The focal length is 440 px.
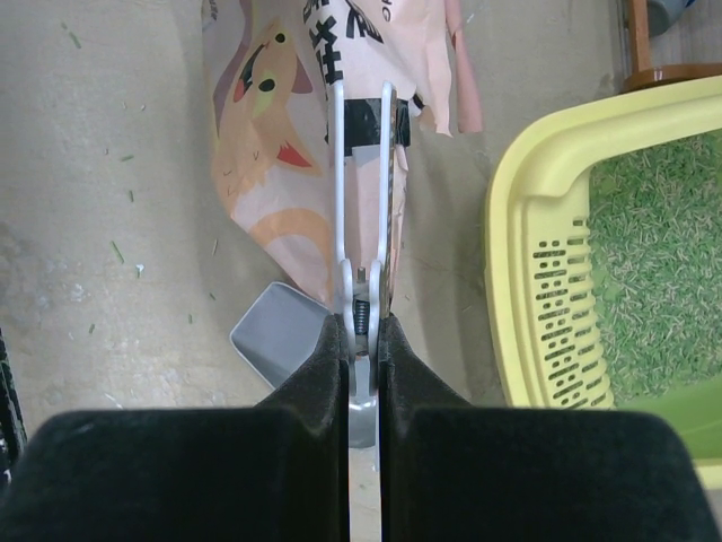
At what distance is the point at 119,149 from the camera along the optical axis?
31.0cm

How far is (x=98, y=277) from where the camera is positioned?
1.028ft

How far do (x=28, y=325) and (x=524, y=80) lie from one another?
1.379 feet

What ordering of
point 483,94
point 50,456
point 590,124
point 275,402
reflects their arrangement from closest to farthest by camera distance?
point 50,456 → point 275,402 → point 590,124 → point 483,94

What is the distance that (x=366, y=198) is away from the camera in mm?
165

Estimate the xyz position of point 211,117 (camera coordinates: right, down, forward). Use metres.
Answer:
(-0.094, -0.095, 0.263)

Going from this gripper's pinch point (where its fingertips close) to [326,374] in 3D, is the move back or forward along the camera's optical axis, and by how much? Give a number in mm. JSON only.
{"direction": "back", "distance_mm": 56}

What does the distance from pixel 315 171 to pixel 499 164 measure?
131 mm

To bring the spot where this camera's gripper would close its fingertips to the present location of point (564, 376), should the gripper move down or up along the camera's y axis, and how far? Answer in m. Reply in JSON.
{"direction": "down", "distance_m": 0.049}

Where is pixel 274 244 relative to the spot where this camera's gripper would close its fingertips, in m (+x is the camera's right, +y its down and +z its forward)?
(-0.046, -0.032, 0.073)

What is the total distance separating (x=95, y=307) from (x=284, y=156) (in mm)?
199

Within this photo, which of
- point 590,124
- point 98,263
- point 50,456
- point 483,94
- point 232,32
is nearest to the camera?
point 50,456

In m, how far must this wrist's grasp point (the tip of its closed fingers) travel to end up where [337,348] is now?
0.039

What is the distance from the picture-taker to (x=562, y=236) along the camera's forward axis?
27.9 cm

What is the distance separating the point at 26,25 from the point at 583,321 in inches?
16.60

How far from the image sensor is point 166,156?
317mm

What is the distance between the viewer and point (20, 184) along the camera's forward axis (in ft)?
0.986

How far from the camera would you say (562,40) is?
368 millimetres

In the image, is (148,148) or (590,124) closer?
(590,124)

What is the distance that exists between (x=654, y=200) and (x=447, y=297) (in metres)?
0.206

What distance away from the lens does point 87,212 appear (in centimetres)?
30.9

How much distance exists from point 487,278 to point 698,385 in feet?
0.923

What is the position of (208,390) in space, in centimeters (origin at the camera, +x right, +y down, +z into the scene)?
(-12.1, 8.5, 33.3)

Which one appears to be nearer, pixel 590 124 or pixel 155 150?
pixel 590 124

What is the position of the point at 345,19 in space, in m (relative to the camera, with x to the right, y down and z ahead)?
(-0.009, -0.097, 0.166)

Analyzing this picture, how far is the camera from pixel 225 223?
1.073 feet
